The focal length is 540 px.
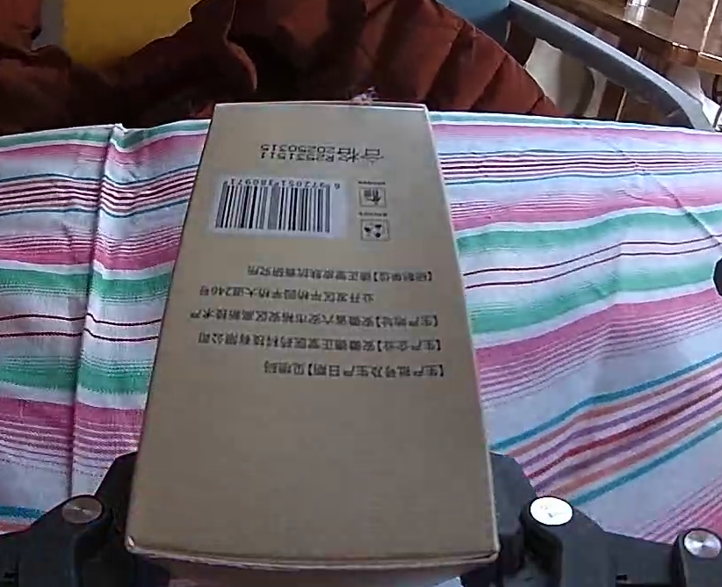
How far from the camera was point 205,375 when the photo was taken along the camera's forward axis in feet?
0.26

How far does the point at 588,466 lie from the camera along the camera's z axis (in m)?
0.16

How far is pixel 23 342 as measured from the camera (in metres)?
0.16

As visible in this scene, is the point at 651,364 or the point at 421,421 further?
the point at 651,364

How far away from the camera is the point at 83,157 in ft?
0.84

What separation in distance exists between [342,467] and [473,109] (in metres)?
0.48

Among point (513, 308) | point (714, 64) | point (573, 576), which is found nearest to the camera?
point (573, 576)

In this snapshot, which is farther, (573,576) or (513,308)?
(513,308)

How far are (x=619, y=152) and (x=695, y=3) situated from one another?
137.7 centimetres

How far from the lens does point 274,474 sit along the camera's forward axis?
7.3 cm

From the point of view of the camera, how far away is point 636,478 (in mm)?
158

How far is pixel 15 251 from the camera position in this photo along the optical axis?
19.1 cm

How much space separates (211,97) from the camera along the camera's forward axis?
0.47 meters

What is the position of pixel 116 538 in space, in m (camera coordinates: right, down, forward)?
(-0.039, 0.041, 0.075)

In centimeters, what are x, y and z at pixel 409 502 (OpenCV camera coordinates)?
(0.7, 3.0, 7.3)

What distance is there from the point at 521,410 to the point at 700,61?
3.163ft

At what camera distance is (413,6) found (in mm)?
453

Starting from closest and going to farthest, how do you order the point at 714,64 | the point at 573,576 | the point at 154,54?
the point at 573,576, the point at 154,54, the point at 714,64

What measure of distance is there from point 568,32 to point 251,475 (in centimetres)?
88.7

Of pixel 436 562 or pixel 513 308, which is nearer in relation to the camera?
pixel 436 562

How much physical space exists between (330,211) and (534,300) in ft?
0.48

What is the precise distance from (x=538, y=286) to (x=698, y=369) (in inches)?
3.34

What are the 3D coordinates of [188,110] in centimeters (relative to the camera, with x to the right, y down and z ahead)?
(-16.0, -17.1, 46.7)
